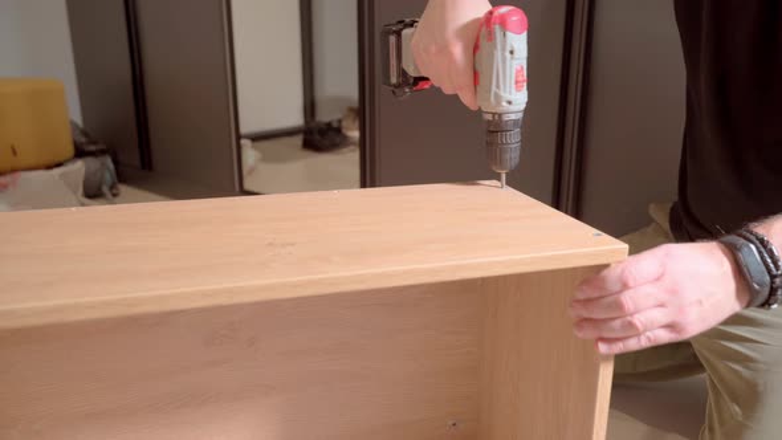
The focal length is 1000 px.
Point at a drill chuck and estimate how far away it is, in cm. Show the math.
Position in the image: (502, 139)
Edges: (502, 174), (504, 113)
Span in pixels = √((504 - 502)² + (174 - 113)²) = 61 px
True span ≈ 6.6 cm
Distance = focal length · true span / span in pixels = 1000 · 6.6 / 61 = 108.2 cm
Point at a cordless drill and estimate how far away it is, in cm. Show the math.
Position in the image: (488, 77)
Edges: (396, 21), (522, 110)
Span in pixels = √((522 - 396)² + (110 - 21)²) = 154 px
True span ≈ 16.2 cm
Distance = focal length · true span / span in pixels = 1000 · 16.2 / 154 = 105.2 cm
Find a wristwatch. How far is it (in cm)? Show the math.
Position in the image: (750, 268)
Edges: (734, 235), (765, 302)
Span in pixels = √((765 - 734)² + (302 - 235)²) = 74 px
True span ≈ 6.8 cm
Distance = focal length · true span / span in pixels = 1000 · 6.8 / 74 = 91.9 cm
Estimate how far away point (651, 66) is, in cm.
158.8
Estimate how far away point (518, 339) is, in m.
1.100
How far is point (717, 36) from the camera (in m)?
1.258
